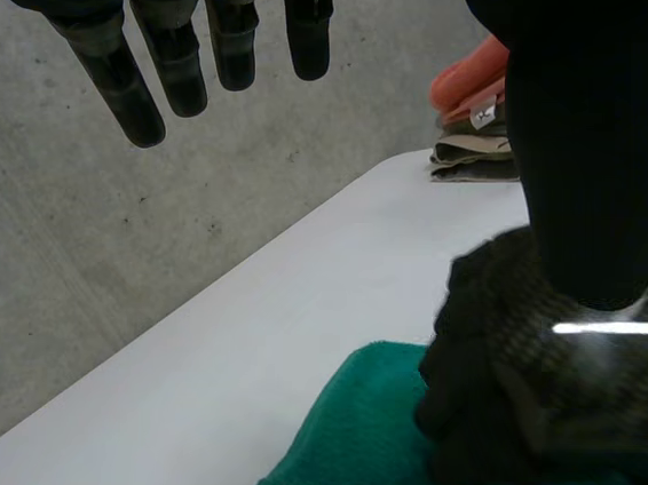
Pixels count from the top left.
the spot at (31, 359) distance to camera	57 cm
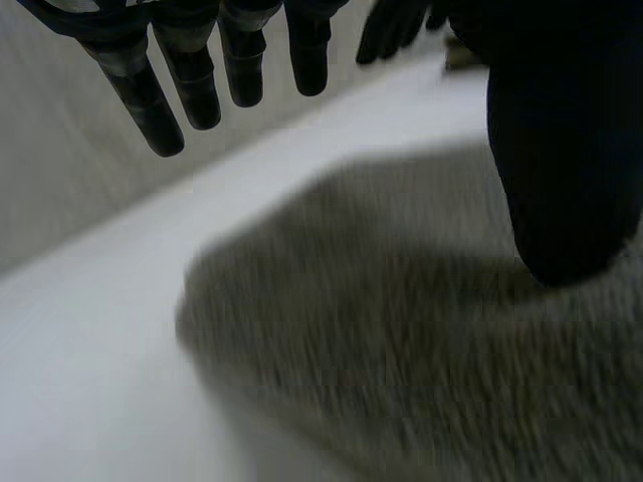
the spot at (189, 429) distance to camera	18 cm
